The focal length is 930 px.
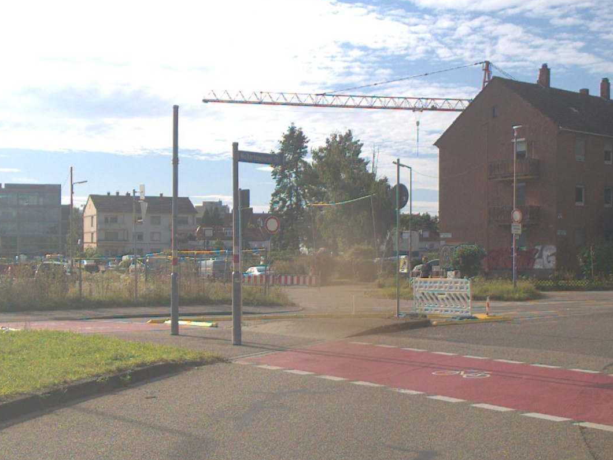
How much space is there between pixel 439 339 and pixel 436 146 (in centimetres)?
4947

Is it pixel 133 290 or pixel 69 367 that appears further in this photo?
pixel 133 290

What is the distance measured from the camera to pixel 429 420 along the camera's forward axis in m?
9.42

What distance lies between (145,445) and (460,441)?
9.08 feet

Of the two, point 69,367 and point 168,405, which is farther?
point 69,367

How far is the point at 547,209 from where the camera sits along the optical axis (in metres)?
60.4

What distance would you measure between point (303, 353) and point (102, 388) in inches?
216

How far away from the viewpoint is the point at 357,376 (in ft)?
42.0

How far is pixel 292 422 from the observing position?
29.6 ft

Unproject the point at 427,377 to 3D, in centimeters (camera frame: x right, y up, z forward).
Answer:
(165, -192, 1286)

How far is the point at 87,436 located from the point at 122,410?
1.42 m

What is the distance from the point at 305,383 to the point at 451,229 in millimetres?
55038

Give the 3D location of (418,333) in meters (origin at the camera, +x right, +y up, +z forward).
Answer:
(2.39, -2.11, 20.08)

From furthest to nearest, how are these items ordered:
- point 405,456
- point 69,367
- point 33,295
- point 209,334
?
point 33,295, point 209,334, point 69,367, point 405,456

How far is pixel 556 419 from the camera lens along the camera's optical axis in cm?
962

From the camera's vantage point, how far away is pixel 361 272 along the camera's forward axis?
229ft

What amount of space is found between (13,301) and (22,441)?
69.8 ft

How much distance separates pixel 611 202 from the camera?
64575mm

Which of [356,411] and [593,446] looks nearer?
[593,446]

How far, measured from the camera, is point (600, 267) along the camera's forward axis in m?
56.7

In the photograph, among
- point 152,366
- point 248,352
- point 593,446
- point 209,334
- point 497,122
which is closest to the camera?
point 593,446

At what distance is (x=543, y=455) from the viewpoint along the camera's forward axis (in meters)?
7.79

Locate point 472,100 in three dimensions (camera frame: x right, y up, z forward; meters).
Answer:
(11.24, 8.32, 64.77)
